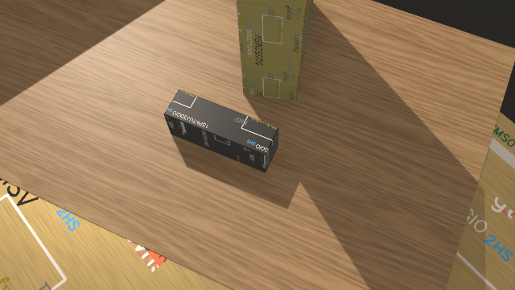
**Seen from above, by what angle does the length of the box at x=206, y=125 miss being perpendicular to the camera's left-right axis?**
Around 64 degrees

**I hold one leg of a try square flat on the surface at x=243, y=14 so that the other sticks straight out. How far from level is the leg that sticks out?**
Around 0 degrees

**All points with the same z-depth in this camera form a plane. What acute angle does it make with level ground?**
Around 26 degrees

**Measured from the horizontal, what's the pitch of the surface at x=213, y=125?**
Around 0 degrees

